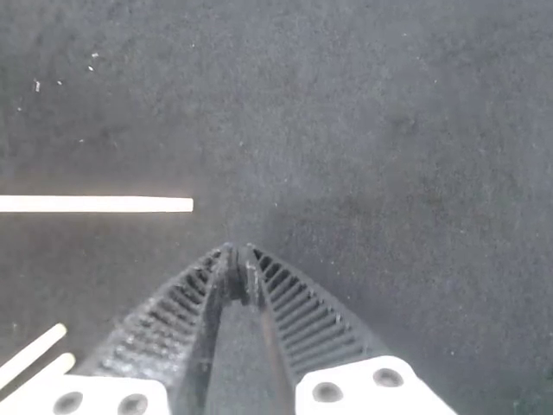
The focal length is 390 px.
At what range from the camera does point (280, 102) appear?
15.4 cm

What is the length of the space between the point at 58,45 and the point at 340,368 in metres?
0.160

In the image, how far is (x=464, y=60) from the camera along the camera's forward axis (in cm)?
15.5

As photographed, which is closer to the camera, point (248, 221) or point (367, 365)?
point (367, 365)

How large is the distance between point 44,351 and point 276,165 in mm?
109

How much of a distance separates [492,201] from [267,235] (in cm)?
8.6

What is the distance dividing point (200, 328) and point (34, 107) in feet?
0.393

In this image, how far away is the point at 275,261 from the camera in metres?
0.119

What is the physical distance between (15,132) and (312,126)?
0.116 m

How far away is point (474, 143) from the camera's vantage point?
0.496ft

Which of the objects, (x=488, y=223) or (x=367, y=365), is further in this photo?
(x=488, y=223)

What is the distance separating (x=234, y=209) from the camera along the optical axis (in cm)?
14.9

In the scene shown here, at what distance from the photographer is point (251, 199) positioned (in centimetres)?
15.0

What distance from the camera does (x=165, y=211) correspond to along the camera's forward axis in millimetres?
150

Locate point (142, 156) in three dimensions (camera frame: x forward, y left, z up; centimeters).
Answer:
(15.2, 5.0, 1.8)

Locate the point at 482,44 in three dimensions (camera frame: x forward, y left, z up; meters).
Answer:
(0.156, -0.084, 0.062)

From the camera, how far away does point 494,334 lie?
0.468ft

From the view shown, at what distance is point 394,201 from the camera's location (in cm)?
14.9

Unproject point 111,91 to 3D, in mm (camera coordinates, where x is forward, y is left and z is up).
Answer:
(156, 63, 44)

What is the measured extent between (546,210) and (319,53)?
10.5cm
